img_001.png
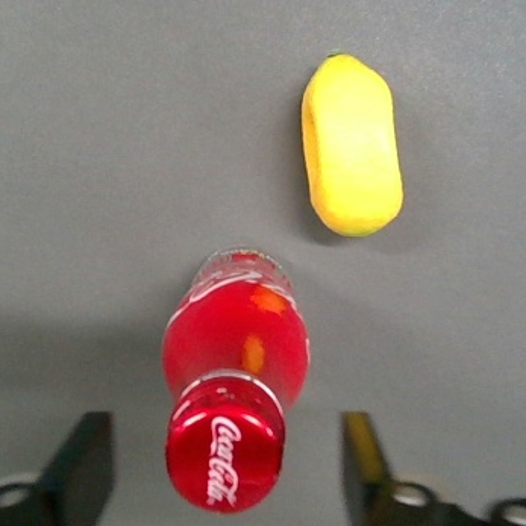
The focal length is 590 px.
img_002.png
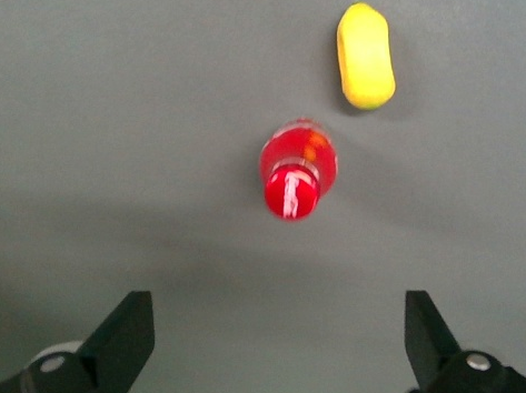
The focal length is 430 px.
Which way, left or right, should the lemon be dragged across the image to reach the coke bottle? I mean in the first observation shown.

left

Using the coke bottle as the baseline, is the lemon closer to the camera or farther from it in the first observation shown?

farther

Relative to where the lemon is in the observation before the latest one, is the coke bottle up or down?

down

